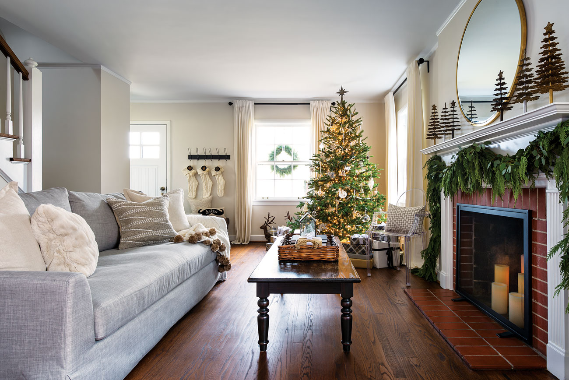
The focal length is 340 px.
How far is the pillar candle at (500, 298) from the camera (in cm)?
240.0
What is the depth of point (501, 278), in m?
2.41
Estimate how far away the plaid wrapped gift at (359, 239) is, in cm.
420.7
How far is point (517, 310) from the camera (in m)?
2.20
